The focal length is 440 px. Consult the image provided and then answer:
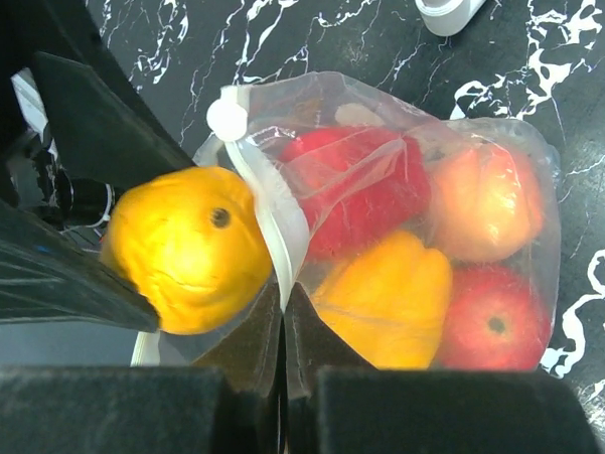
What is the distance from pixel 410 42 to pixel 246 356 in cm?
32.9

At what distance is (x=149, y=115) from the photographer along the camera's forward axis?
178 millimetres

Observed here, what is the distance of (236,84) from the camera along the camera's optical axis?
424 mm

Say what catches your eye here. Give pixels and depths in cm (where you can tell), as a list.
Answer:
- red pepper [360, 184]
- peach-coloured fruit [485, 199]: 24.0 cm
- red apple [494, 320]: 24.5 cm
- zip-top bag [319, 94]
- yellow pepper [390, 300]: 20.6 cm
- white zipper [269, 203]

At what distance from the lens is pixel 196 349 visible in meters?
0.444

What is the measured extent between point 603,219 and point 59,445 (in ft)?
1.115

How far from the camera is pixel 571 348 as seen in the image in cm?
30.0

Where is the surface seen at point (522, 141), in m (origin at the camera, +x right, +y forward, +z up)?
(0.151, 0.304, 0.059)

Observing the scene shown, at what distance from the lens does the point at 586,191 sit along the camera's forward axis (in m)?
0.296

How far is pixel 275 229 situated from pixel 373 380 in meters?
0.093

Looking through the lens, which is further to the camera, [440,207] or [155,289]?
[440,207]

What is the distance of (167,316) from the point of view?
0.497 ft

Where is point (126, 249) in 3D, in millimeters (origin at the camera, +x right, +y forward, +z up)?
(-61, 148, -8)

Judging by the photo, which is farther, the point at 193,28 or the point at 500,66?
the point at 193,28

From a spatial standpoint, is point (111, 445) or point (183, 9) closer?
point (111, 445)

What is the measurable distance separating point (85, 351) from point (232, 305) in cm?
47.1

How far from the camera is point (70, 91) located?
0.167 metres

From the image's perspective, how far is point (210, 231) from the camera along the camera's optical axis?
0.144 metres
